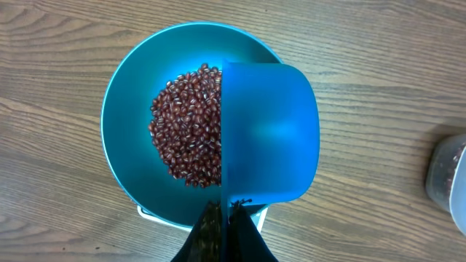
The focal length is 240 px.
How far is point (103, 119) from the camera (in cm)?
19.5
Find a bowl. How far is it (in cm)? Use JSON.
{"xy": [191, 44], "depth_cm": 21.3}
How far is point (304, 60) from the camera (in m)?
0.278
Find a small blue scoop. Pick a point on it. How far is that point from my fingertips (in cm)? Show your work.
Where the fingertips would meet: pixel (230, 216), depth: about 9.5 cm
Small blue scoop: pixel (269, 105), depth: about 9.5 cm
Forward = object depth - fingertip depth = 9.5 - 9.5 = 0.0 cm
Right of the fingertips: about 1.6 cm
Down from the fingertips: about -4.5 cm
Straight-line distance = sqrt(forward^2 + right^2 + down^2) = sqrt(0.0^2 + 1.6^2 + (-4.5)^2) = 4.8 cm
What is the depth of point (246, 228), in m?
0.070
